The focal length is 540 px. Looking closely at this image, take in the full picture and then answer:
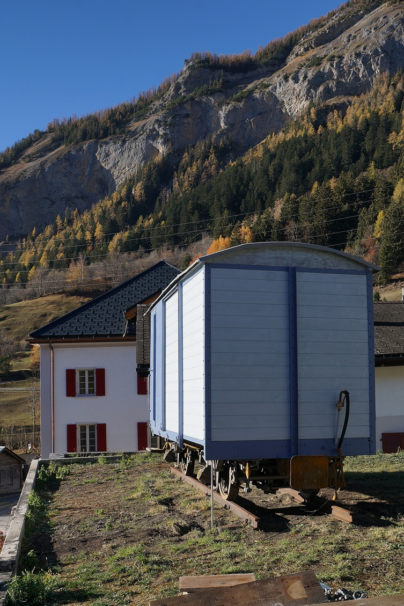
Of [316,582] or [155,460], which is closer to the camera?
[316,582]

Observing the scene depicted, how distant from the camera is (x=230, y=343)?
712cm

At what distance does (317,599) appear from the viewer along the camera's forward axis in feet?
13.5

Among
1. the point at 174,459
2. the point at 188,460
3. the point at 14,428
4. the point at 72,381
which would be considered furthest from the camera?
the point at 14,428

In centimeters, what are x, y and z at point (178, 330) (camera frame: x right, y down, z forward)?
(-39, 47, 900)

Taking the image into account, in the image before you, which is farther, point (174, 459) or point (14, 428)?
point (14, 428)

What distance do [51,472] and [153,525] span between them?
6638 millimetres

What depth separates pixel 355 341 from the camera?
24.9 ft

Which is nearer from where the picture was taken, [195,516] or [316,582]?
[316,582]

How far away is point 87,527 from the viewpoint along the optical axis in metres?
7.63

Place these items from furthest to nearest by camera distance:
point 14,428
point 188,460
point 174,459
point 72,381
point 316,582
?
point 14,428
point 72,381
point 174,459
point 188,460
point 316,582

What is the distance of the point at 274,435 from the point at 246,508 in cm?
161

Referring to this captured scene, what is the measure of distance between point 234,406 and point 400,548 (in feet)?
8.11

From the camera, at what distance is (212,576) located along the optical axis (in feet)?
15.9

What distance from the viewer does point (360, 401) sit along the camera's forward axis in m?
7.53

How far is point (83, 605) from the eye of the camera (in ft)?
15.4

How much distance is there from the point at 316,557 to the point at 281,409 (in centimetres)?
201

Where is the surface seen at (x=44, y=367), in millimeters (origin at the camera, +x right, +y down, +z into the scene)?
(-5937, 2424, 20244)

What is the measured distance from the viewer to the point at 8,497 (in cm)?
3068

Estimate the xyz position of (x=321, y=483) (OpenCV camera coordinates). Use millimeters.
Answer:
(1567, 2361, 7051)

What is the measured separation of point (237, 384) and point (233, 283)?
1.34 metres

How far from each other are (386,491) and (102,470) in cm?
716

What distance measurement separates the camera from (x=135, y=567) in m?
5.56
